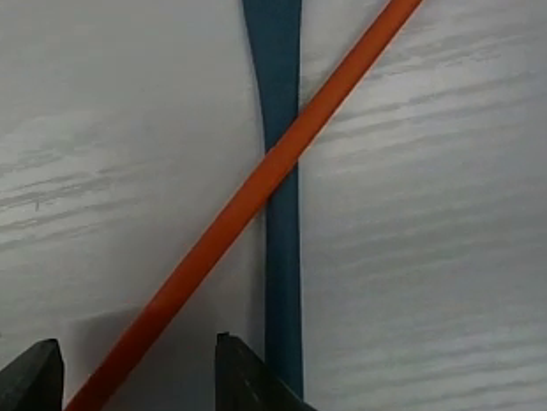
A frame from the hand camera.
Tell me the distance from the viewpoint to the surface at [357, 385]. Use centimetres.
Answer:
16.3 centimetres.
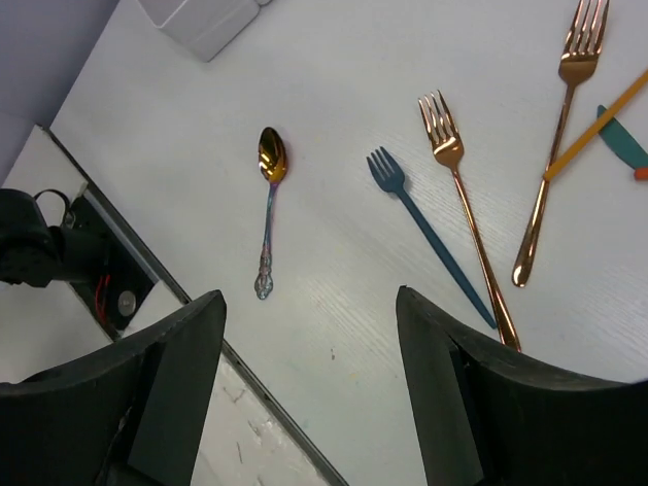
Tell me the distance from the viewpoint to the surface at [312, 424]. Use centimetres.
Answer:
34.5 centimetres.
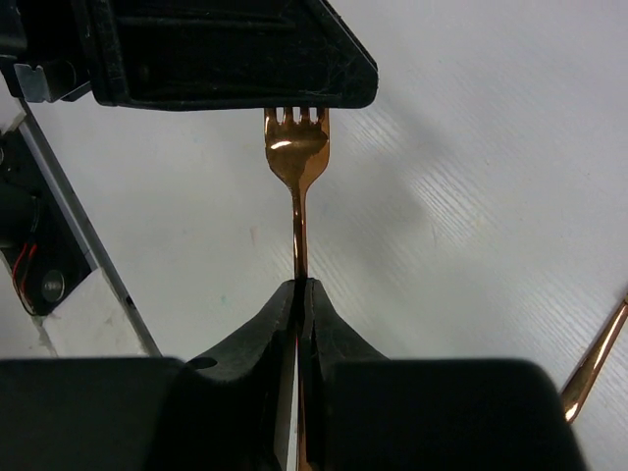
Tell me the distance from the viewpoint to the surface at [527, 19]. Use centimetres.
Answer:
24.0 centimetres.
